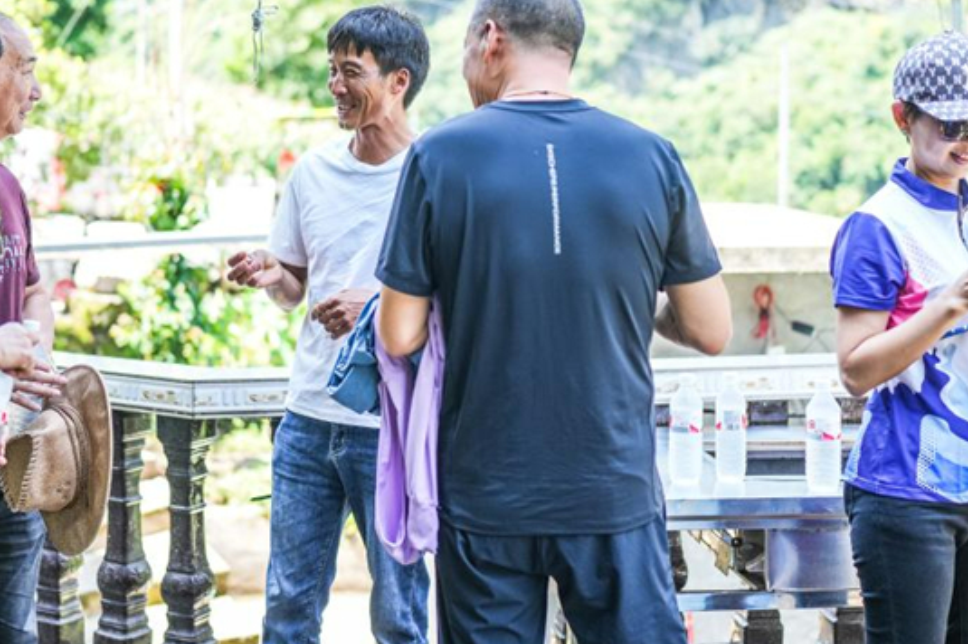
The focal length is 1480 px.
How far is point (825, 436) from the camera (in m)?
2.965
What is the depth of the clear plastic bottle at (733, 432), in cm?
303.5
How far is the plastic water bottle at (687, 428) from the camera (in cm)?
300.6
